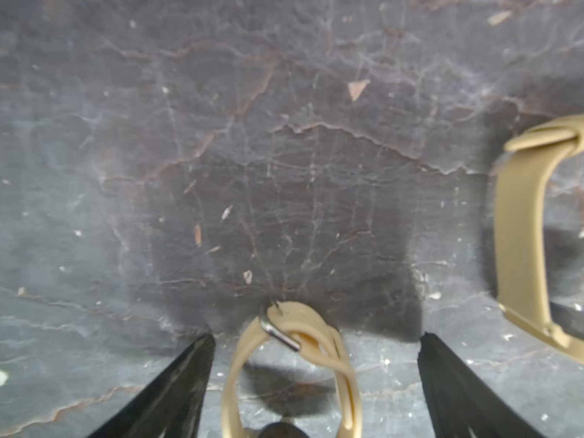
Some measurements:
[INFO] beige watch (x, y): (236, 364)
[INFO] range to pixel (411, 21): 6.3cm
